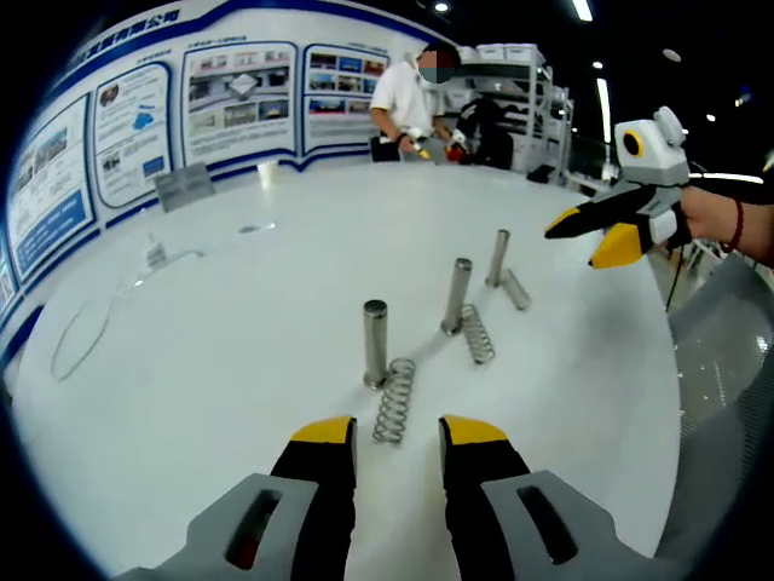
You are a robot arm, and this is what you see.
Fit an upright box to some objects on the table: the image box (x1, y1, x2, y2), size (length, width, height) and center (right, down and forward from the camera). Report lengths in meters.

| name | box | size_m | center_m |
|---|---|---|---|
| metal pin | [363, 300, 387, 389] | [0.013, 0.010, 0.058] | [-0.007, 0.033, 0.136] |

